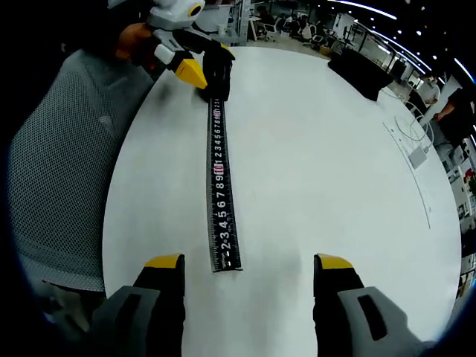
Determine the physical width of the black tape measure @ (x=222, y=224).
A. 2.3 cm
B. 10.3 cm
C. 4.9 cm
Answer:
A. 2.3 cm
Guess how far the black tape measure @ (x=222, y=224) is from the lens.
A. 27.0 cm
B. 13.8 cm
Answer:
B. 13.8 cm
